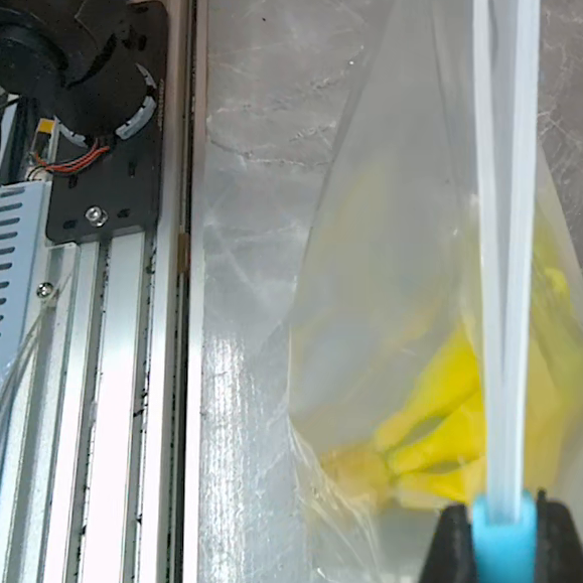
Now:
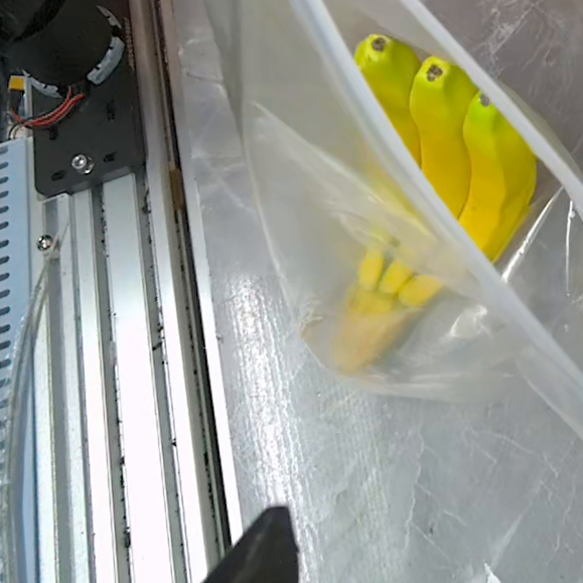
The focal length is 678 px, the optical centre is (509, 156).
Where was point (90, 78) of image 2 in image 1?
[117, 132]
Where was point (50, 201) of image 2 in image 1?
[58, 249]
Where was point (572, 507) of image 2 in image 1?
out of view
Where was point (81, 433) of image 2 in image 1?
[45, 495]
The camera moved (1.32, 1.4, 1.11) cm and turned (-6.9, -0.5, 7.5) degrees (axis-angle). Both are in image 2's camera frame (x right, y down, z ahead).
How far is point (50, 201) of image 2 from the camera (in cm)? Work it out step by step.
Match in image 1: (58, 249)
Lens distortion: small, but non-square pixels can throw off triangulation
Depth ≈ 45.3 cm
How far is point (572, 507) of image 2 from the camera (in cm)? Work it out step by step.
Match in image 1: out of view, so can't triangulate
Depth ≈ 35.9 cm
